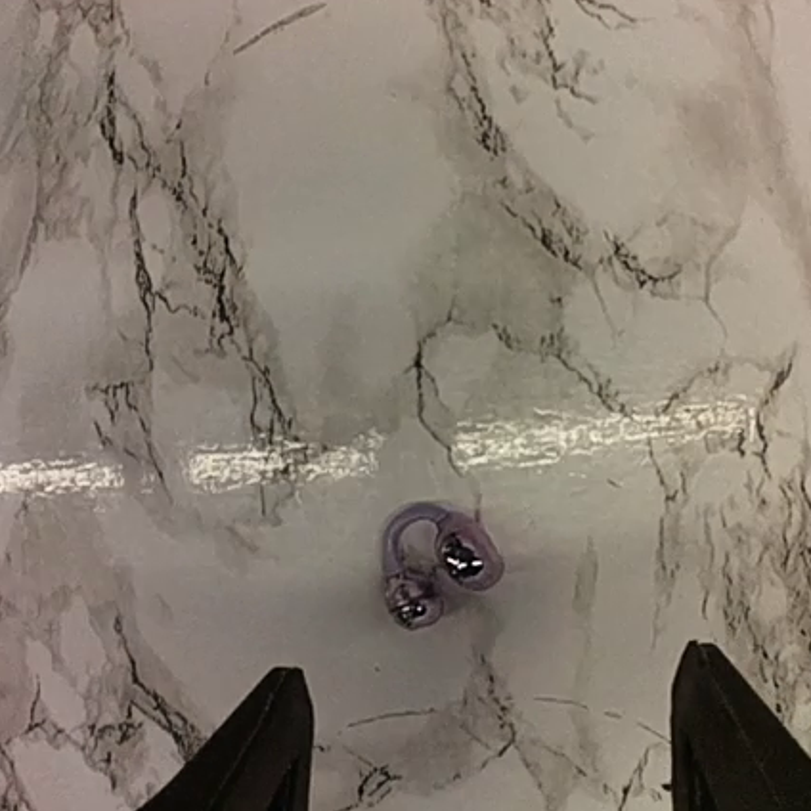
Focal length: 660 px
how much further does the gripper need to advance to be level with the earbud seen at column 437, row 563
About 0.057 metres.
How far apart sideways are the gripper tips and the earbud seen at column 437, row 563, and in what direction?
0.007 metres to the left.
